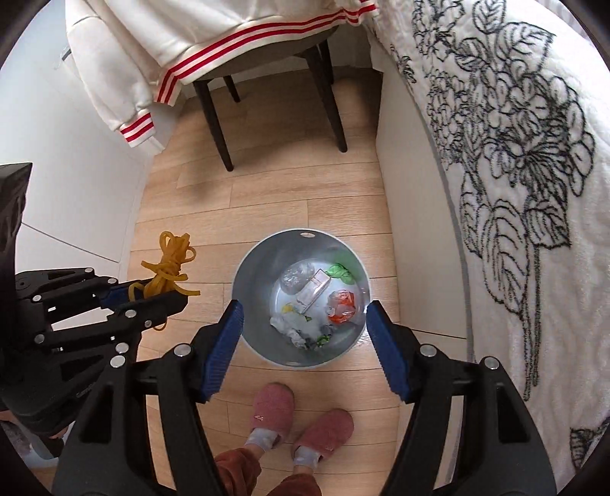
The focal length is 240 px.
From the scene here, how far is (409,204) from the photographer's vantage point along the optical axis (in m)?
0.429

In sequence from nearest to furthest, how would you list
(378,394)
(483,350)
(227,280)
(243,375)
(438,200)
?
(483,350) → (438,200) → (378,394) → (243,375) → (227,280)

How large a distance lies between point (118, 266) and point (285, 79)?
1105 mm

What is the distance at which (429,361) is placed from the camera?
6.8 cm

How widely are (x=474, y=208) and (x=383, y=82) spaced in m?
0.448

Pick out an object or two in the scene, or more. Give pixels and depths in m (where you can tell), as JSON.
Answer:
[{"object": "dark-legged chair", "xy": [214, 126], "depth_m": 0.595}, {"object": "floral quilt", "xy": [515, 172]}, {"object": "white box", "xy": [315, 290], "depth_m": 0.580}, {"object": "red-and-white wrapper", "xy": [341, 303], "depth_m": 0.556}, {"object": "grey round bin", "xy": [250, 275], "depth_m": 0.426}, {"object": "crushed clear bottle", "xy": [294, 277]}]

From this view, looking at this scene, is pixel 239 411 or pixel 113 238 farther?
pixel 113 238

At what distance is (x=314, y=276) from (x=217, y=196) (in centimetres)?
45.0

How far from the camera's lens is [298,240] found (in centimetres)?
44.6

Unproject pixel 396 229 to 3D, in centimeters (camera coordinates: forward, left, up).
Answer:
(57.5, -23.8, 4.3)

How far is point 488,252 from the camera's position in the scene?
155 millimetres

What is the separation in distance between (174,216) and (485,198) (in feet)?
2.961

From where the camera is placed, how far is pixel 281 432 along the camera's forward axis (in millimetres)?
481

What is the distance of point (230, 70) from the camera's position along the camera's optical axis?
35.3 centimetres

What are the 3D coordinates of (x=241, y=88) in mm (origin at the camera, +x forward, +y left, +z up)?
(949, 311, 784)

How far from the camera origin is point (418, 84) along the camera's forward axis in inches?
9.23

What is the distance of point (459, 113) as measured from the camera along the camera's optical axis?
158mm

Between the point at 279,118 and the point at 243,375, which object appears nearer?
the point at 243,375
